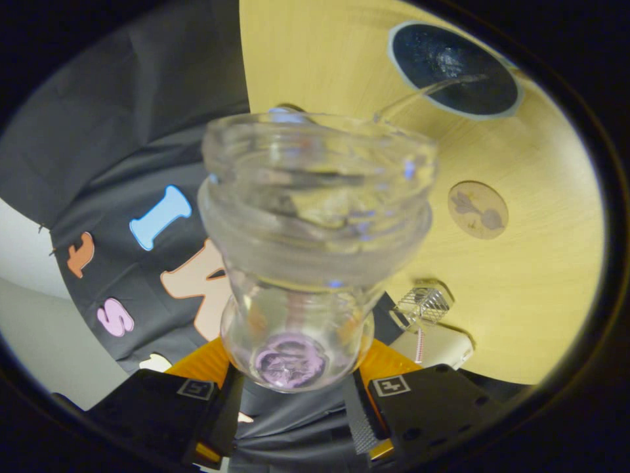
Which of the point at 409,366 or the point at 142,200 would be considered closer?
the point at 409,366

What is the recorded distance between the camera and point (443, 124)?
0.563 ft

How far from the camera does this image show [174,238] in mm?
724

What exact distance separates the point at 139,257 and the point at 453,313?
1.10 metres

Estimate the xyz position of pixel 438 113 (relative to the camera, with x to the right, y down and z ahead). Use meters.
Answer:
(0.136, -0.151, 0.164)

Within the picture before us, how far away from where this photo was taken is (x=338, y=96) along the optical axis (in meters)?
0.26

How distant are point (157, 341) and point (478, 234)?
1090 mm

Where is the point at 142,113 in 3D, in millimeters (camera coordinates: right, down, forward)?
(-692, -607, 521)

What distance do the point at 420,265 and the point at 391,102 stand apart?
0.35 m

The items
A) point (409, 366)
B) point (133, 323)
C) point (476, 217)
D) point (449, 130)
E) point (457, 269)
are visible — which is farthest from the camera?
point (133, 323)

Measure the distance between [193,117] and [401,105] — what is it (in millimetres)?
916

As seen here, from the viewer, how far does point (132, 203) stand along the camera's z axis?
0.70 m

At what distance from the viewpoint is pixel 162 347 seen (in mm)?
618

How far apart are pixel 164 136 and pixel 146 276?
0.73m

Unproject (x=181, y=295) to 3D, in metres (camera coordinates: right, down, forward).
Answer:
(-0.511, 0.258, 0.685)

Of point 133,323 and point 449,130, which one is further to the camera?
point 133,323

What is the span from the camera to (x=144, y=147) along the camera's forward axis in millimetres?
697

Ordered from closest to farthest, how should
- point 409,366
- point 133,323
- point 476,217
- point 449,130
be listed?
point 409,366
point 449,130
point 476,217
point 133,323

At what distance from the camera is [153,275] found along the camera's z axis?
68.3 cm

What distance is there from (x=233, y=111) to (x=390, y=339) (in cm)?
128.3

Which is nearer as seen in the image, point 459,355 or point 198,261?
point 459,355

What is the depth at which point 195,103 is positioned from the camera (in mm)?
640

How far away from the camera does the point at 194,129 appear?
0.72 m
